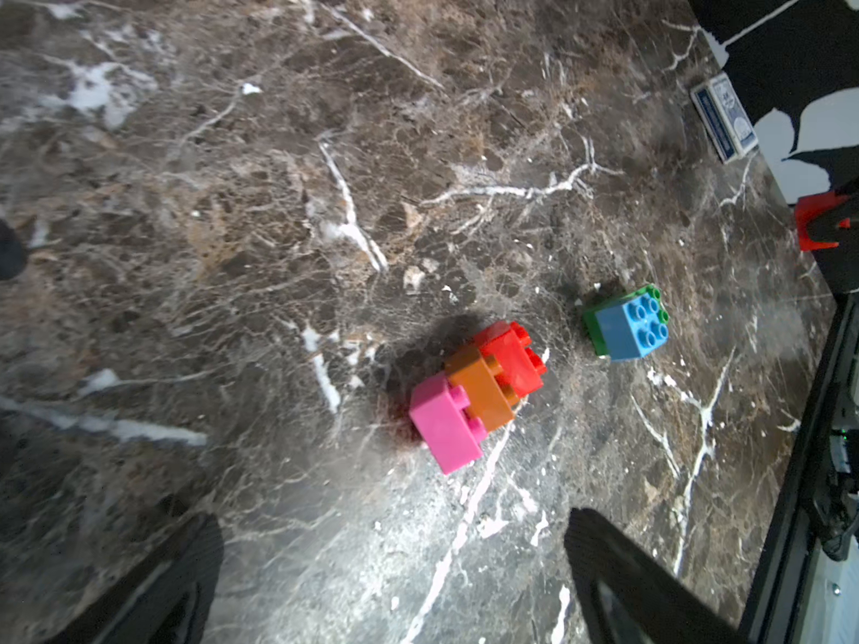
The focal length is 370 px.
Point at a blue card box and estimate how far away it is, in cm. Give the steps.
Location: (725, 123)
Edge pixels: (705, 80), (741, 156)
Apparent size = sqrt((741 - 705)^2 + (156 - 80)^2) = 84 px
Physical size: about 9.2 cm
Distance from the camera = focal length * physical size / apparent size = 370 * 9.2 / 84 = 40.5 cm
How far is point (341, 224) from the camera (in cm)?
19.2
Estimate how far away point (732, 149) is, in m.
0.428
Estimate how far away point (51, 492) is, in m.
0.122
